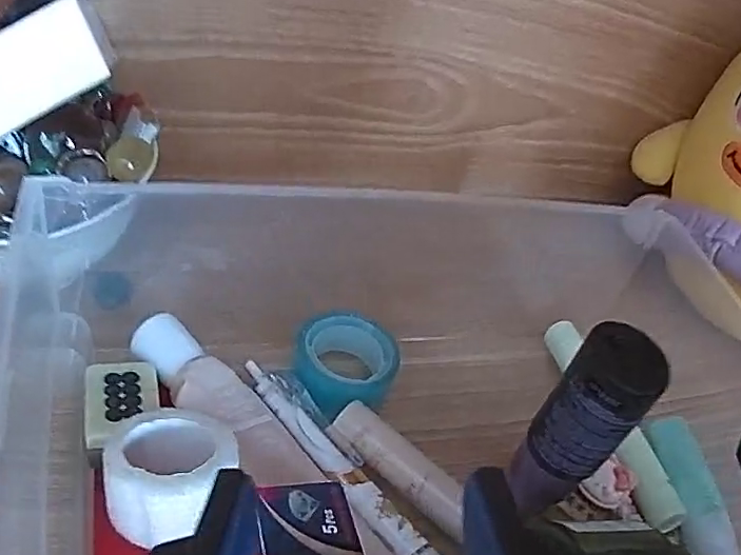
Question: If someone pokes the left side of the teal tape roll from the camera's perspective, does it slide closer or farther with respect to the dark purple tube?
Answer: closer

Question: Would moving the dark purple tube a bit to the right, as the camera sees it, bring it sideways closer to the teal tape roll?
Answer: no

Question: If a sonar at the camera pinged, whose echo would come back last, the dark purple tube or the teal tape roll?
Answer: the teal tape roll

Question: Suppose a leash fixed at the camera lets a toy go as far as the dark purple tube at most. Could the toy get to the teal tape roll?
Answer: no

